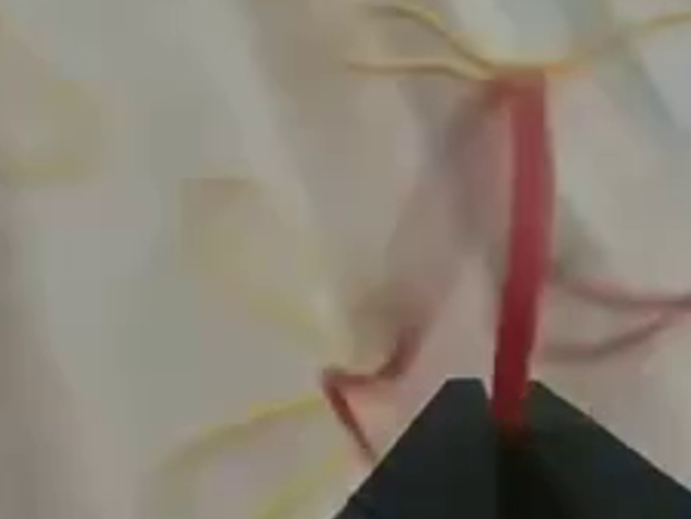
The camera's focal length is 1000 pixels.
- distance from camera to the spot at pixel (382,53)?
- 13.8 in
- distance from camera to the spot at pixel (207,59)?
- 13.6 in
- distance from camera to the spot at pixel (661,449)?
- 11.0 in
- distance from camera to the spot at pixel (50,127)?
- 13.0 in
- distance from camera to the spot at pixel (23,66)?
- 13.4 in
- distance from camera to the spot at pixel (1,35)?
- 13.7 in
